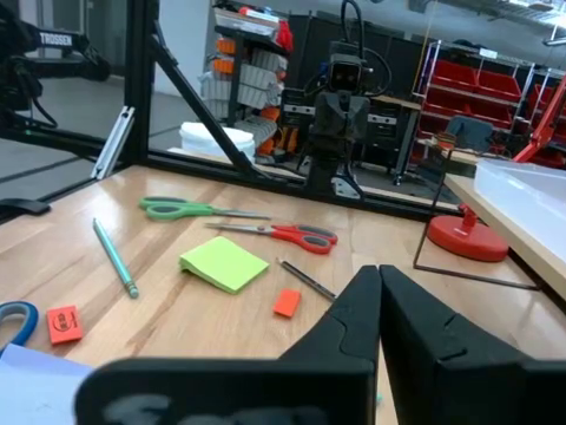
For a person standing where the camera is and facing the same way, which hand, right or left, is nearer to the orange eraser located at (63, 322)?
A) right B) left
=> B
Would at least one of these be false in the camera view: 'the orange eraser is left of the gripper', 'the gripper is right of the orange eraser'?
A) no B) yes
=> A
